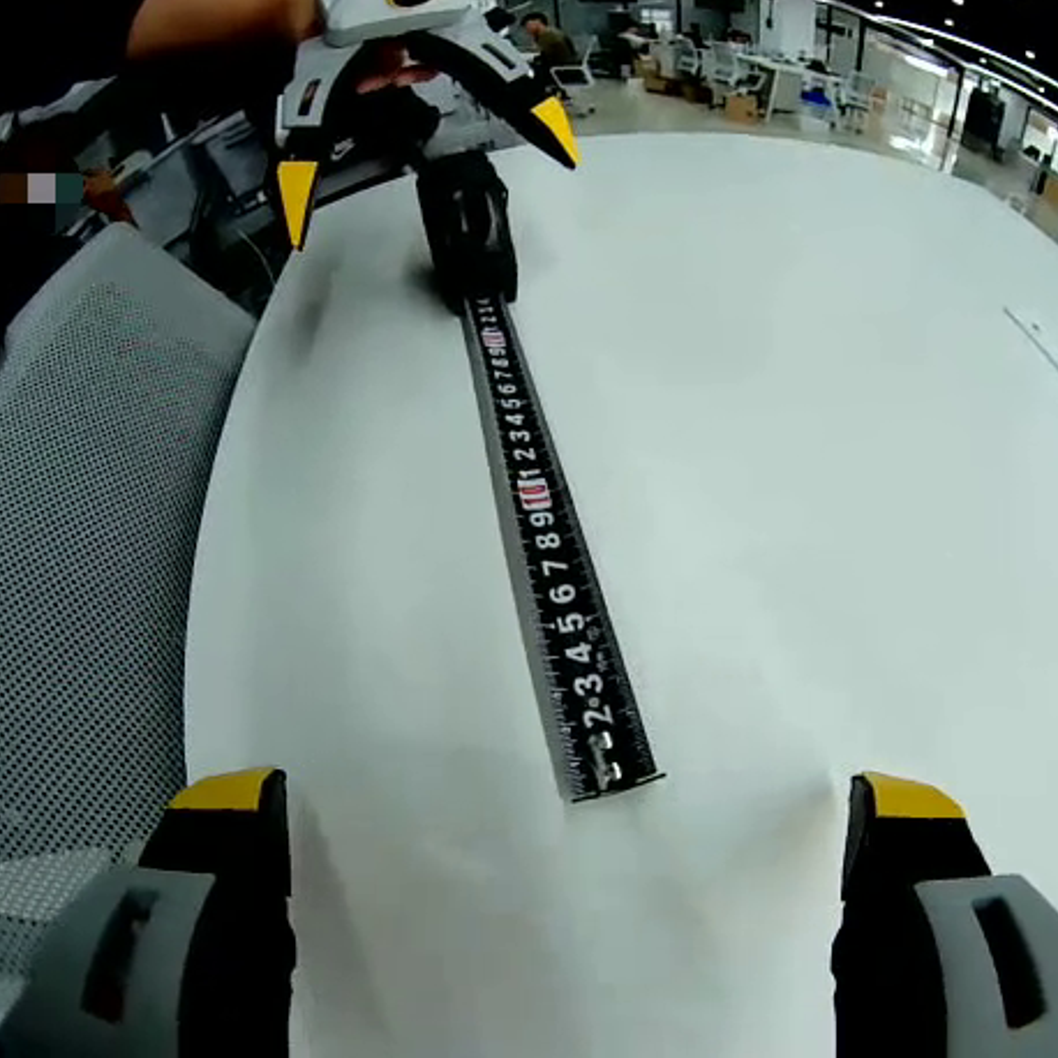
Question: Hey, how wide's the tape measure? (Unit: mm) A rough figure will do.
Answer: ~26 mm.

